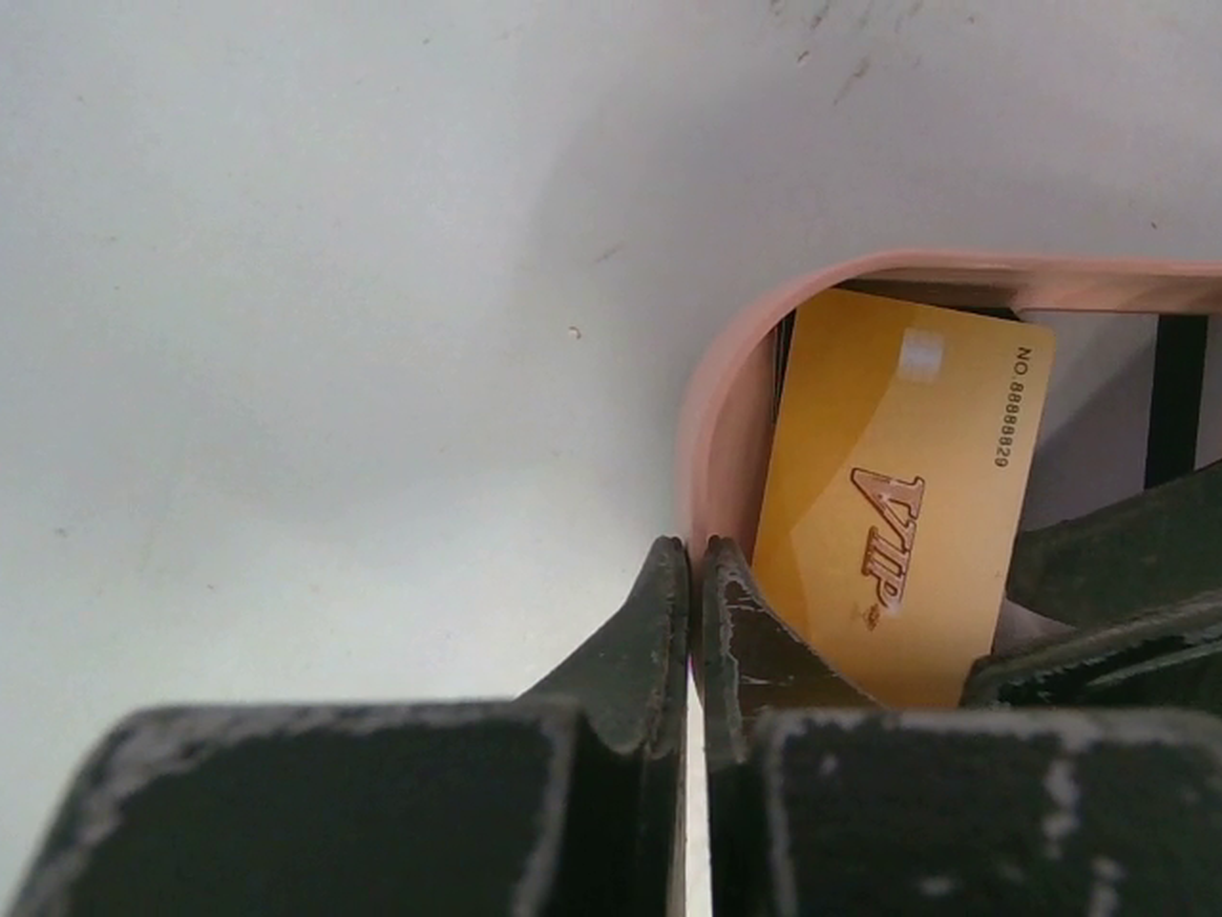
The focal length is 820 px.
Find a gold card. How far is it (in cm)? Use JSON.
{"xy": [915, 383], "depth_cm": 16.2}
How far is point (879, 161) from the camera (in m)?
0.175
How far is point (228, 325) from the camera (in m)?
0.148
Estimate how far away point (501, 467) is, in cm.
16.5
